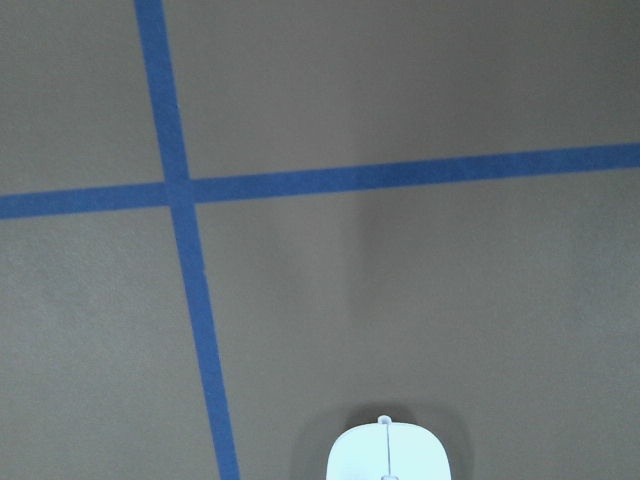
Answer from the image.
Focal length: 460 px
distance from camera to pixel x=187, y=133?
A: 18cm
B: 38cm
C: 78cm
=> A: 18cm
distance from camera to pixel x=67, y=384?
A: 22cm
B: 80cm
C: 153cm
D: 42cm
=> A: 22cm
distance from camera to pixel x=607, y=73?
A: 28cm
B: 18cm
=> B: 18cm
